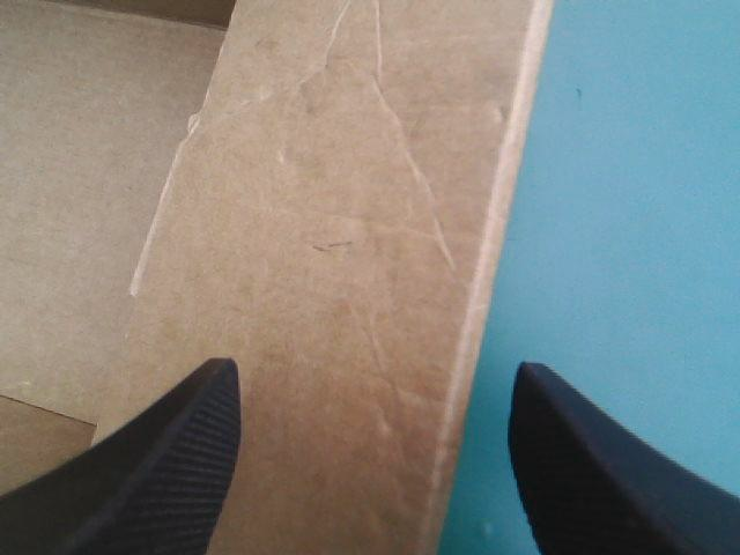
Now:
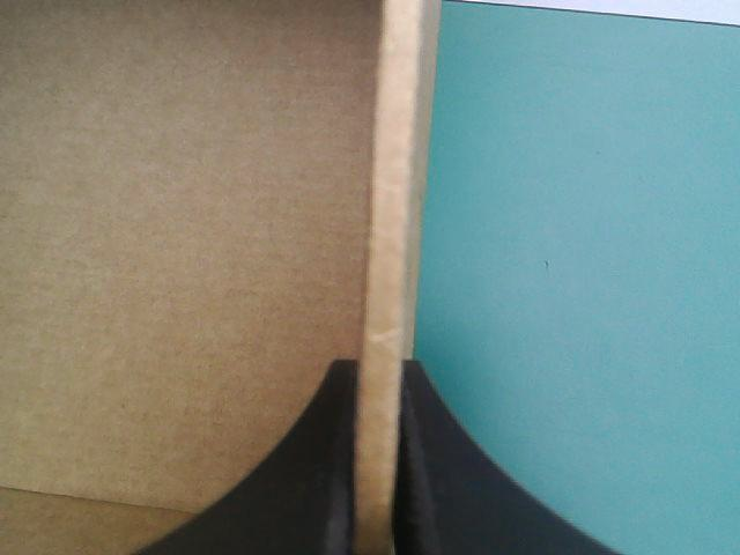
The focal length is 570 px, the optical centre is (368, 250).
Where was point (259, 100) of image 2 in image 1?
out of view
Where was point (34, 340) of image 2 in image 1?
out of view
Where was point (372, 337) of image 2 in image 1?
moved
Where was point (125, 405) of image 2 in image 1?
out of view
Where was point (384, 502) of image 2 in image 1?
moved
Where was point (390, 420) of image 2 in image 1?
moved
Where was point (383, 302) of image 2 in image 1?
moved
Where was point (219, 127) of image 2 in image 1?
out of view
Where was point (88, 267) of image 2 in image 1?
out of view
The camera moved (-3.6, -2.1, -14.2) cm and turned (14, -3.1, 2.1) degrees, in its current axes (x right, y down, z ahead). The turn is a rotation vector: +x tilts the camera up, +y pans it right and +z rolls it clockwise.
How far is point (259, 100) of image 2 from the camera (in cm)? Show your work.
Same point in image 1: out of view, so can't triangulate
Depth by eye ≈ 19.0 cm
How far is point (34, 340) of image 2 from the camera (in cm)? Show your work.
Same point in image 1: out of view, so can't triangulate
Depth by eye ≈ 19.9 cm
